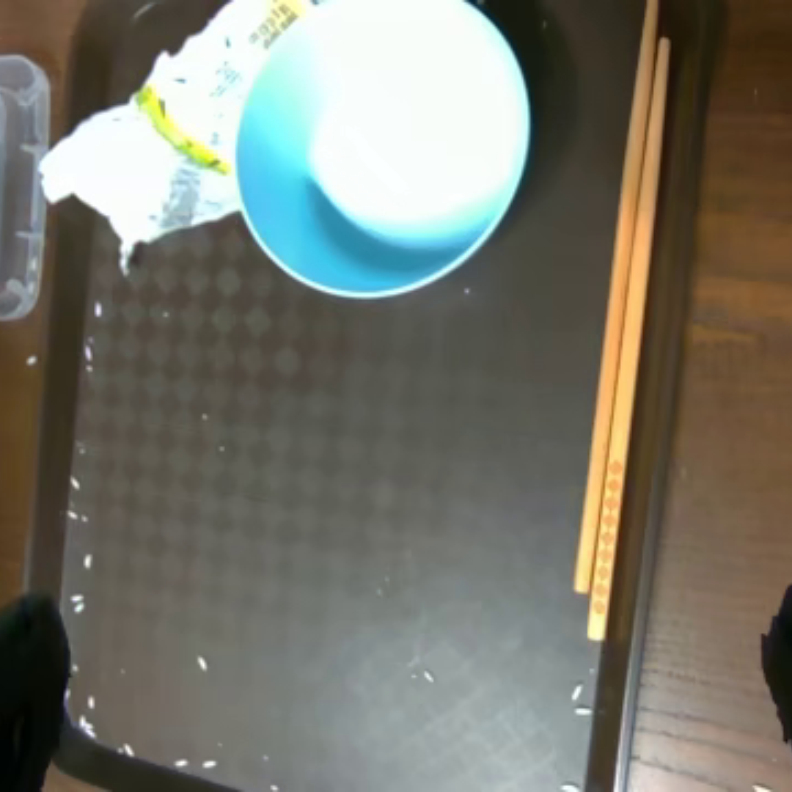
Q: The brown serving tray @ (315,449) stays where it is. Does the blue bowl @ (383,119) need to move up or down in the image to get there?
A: down
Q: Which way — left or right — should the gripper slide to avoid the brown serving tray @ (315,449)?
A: right
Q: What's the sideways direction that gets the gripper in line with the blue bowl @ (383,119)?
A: left
